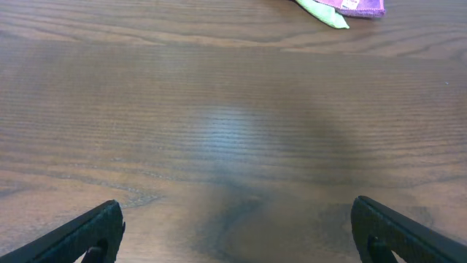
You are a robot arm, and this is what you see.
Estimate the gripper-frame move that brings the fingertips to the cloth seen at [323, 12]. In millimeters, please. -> Move the gripper 120 mm to the right, 85 mm up and 277 mm forward.
